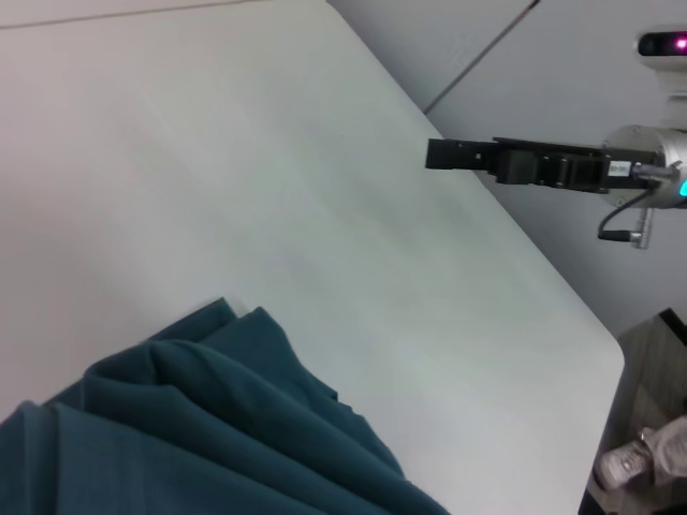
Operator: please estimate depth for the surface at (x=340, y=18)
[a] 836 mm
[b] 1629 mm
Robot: [a]
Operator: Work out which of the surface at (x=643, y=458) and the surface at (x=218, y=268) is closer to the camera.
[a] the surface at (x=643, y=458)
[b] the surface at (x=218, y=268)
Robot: [b]
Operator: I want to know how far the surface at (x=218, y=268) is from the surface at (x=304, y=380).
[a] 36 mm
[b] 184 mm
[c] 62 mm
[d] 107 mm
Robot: [d]
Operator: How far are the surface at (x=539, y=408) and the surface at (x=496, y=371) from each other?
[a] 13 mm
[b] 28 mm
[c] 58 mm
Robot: [c]
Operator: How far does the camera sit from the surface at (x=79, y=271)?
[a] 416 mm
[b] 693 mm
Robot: [a]
